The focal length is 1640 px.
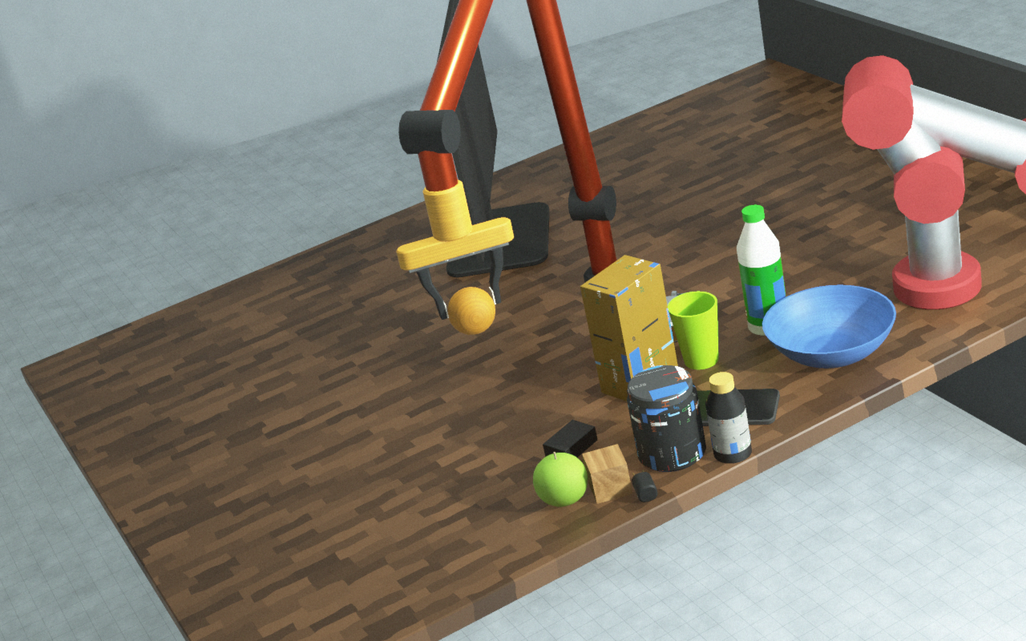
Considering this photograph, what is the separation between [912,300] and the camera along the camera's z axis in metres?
2.319

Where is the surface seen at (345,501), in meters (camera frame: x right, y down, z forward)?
(-0.225, 0.243, 2.188)

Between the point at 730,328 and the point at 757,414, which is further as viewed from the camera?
the point at 730,328

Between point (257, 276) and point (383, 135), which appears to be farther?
point (383, 135)

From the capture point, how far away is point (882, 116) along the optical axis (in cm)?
218.3

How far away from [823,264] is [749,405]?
1.301 feet

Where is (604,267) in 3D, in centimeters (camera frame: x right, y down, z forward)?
(14.1, -8.2, 250.5)

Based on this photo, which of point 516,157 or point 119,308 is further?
point 516,157

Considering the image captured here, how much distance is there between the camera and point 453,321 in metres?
2.070

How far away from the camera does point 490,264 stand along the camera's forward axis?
2.681m

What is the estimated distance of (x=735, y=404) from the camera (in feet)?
6.738

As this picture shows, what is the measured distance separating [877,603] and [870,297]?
0.661 m

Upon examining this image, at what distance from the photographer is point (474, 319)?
2.059m

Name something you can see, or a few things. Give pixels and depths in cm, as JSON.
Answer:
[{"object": "block", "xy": [607, 473], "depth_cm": 205.6}, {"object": "bottle", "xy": [727, 420], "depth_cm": 205.8}]

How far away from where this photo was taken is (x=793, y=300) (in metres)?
2.318

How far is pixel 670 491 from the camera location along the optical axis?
206.6cm

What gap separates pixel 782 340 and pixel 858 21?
0.888 meters

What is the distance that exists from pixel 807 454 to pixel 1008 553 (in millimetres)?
466
